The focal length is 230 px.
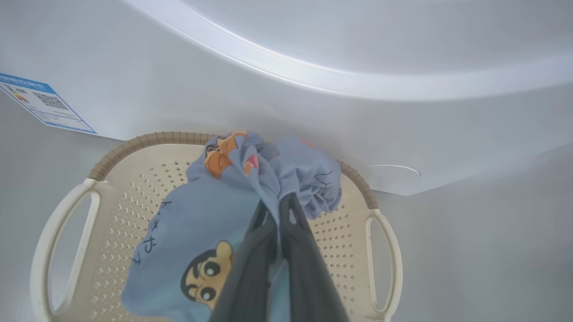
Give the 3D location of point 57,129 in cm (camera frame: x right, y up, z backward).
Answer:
(-32.6, 4.5, -30.1)

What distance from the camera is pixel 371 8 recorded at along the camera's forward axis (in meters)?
0.138

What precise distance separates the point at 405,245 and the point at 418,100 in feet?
0.993

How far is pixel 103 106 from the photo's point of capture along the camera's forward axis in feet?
0.731

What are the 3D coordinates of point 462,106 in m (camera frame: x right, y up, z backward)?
(0.153, 0.047, -0.188)

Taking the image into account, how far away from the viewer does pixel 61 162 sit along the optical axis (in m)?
0.290

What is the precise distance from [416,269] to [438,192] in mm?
172

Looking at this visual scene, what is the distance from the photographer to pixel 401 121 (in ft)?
0.704

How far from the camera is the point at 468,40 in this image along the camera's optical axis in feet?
0.488

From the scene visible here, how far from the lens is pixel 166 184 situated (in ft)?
0.897

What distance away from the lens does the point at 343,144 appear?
0.869 ft

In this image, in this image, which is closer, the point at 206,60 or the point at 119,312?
the point at 206,60

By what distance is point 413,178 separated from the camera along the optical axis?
34.9 cm

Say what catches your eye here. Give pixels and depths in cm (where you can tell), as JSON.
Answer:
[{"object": "round filter cap", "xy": [394, 168], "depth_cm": 32.0}, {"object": "blue label sticker", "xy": [41, 101], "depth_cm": 22.3}, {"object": "cloth", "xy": [197, 224]}]

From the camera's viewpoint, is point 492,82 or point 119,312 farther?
point 119,312

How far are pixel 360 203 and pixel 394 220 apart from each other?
0.185 m

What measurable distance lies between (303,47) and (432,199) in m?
0.433

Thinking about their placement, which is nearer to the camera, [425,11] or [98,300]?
[425,11]
